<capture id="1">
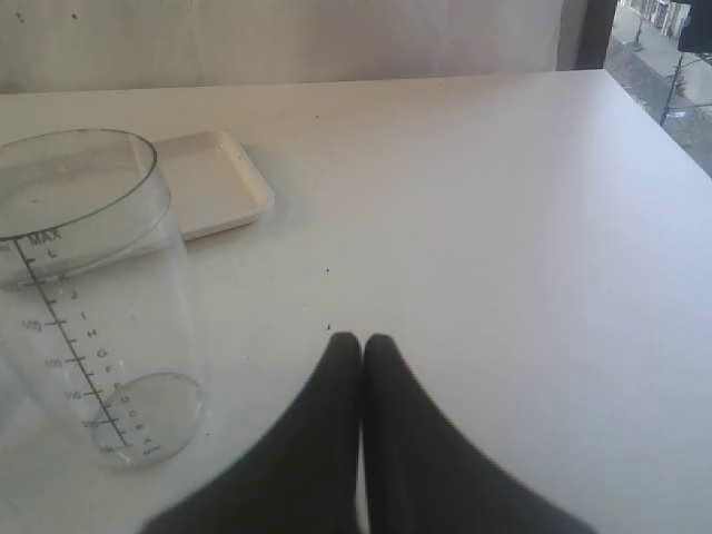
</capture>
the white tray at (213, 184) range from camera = 20.4 inches
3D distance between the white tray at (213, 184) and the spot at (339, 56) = 11.2 inches
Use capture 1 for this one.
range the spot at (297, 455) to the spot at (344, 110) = 23.9 inches
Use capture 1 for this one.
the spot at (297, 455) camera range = 2.8 inches
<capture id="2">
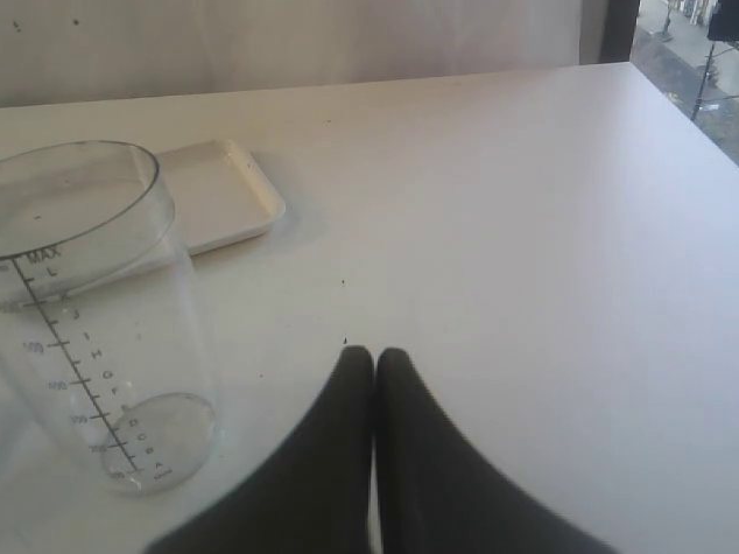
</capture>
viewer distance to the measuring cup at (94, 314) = 8.1 inches
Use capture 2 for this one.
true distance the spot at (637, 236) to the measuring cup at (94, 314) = 14.6 inches
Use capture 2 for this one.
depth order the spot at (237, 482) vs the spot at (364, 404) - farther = the spot at (237, 482)
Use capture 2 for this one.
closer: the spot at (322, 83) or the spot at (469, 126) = the spot at (469, 126)
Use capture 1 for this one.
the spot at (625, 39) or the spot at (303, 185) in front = the spot at (303, 185)
